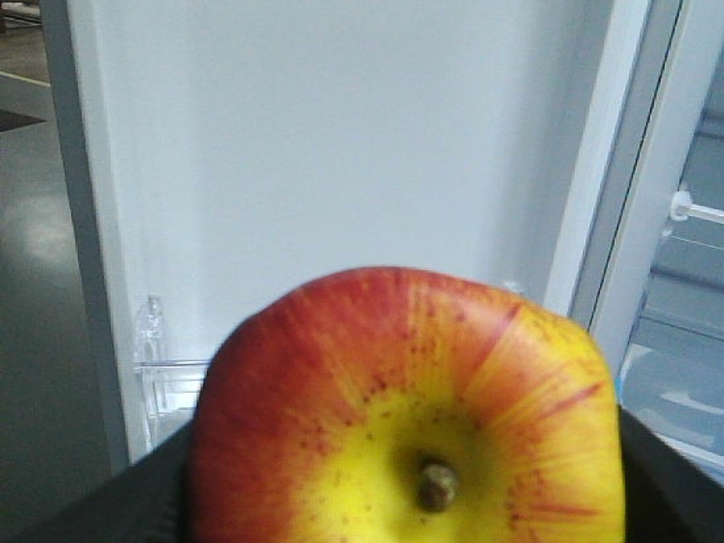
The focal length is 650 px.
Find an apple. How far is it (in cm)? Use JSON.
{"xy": [405, 450], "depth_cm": 9.0}
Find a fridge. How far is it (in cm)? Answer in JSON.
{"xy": [620, 156], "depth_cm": 45.4}
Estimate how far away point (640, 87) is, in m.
0.433
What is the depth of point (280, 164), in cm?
42.5
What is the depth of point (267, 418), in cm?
11.9
